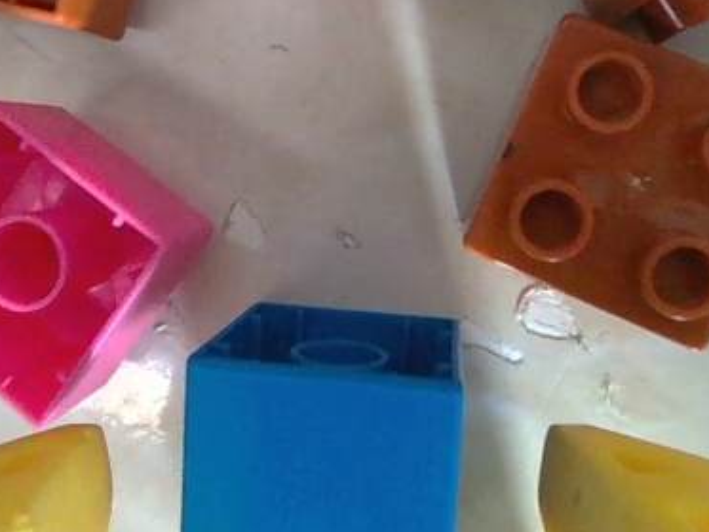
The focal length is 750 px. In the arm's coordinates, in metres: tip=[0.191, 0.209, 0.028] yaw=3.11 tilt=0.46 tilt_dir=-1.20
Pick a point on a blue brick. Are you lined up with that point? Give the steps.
Blue brick: at (322, 468)
Going straight down, the gripper lands at: (326, 463)
Error right in the image ≈ 0.002 m
Error up in the image ≈ 0.004 m
Image right, in the arm's axes = (cos(yaw), sin(yaw)) = (cos(3.11), sin(3.11)) = (-1.000, 0.032)
Image up, in the arm's axes = (-sin(yaw), cos(yaw)) = (-0.032, -1.000)
Move = error right * image right + error up * image up = 0.002 * (-1.000, 0.032) + 0.004 * (-0.032, -1.000) = (-0.002, -0.004) m
New position = tip + move = (0.191, 0.209) + (-0.002, -0.004) = (0.189, 0.205) m
Length of the move = sqrt((-0.002)^2 + (-0.004)^2) = 0.004 m
Lined up (within 0.02 m)? 0.004 < 0.02, so yes
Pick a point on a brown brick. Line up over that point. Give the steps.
Brown brick: at (639, 183)
Going straight down, the gripper lands at: (326, 463)
Error right in the image ≈ 0.038 m
Error up in the image ≈ 0.035 m
Image right, in the arm's axes = (cos(yaw), sin(yaw)) = (cos(3.11), sin(3.11)) = (-1.000, 0.032)
Image up, in the arm's axes = (-sin(yaw), cos(yaw)) = (-0.032, -1.000)
Move = error right * image right + error up * image up = 0.038 * (-1.000, 0.032) + 0.035 * (-0.032, -1.000) = (-0.039, -0.034) m
New position = tip + move = (0.191, 0.209) + (-0.039, -0.034) = (0.152, 0.175) m
Length of the move = sqrt((-0.039)^2 + (-0.034)^2) = 0.052 m
Lined up already (within 0.02 m)? 0.052 >= 0.02, so no
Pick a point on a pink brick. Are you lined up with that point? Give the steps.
Pink brick: at (37, 259)
Going straight down, the gripper lands at: (326, 463)
Error right in the image ≈ -0.041 m
Error up in the image ≈ 0.025 m
Image right, in the arm's axes = (cos(yaw), sin(yaw)) = (cos(3.11), sin(3.11)) = (-1.000, 0.032)
Image up, in the arm's axes = (-sin(yaw), cos(yaw)) = (-0.032, -1.000)
Move = error right * image right + error up * image up = -0.041 * (-1.000, 0.032) + 0.025 * (-0.032, -1.000) = (0.040, -0.026) m
New position = tip + move = (0.191, 0.209) + (0.040, -0.026) = (0.231, 0.183) m
Length of the move = sqrt(0.040^2 + (-0.026)^2) = 0.048 m
Lined up (within 0.02 m)? 0.048 >= 0.02, so no
